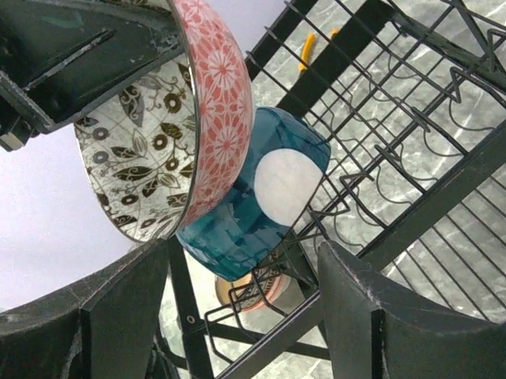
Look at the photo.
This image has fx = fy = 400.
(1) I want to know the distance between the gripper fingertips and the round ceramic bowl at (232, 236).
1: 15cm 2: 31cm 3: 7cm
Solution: 3
